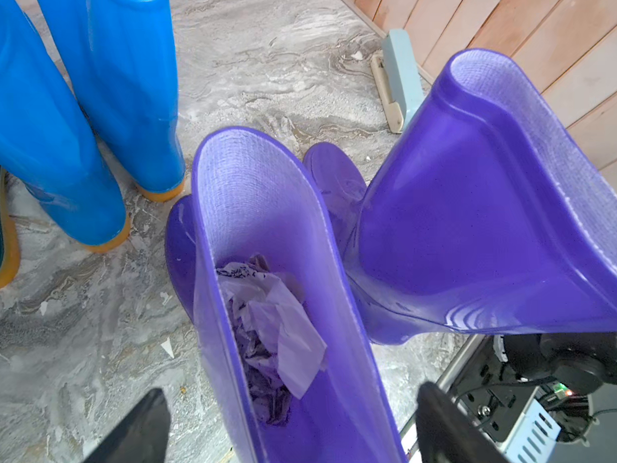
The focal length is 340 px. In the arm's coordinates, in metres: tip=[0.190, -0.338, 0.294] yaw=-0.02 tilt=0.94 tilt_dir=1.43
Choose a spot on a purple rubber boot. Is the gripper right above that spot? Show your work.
Purple rubber boot: pixel (489, 237)
Where the gripper would land: (245, 390)
Error right in the picture: about 0.132 m
Error up in the picture: about 0.079 m
Picture right, in the arm's axes = (cos(yaw), sin(yaw)) = (cos(-0.02), sin(-0.02)) = (1.000, -0.020)
Picture up, in the arm's axes = (-sin(yaw), cos(yaw)) = (0.020, 1.000)
Move = error right * picture right + error up * picture up = 0.132 * (1.000, -0.020) + 0.079 * (0.020, 1.000) = (0.134, 0.076) m
New position = tip + move = (0.190, -0.338) + (0.134, 0.076) = (0.324, -0.262) m
Distance to move = sqrt(0.134^2 + 0.076^2) = 0.154 m
Lined up (within 0.02 m)? 0.154 >= 0.02, so no
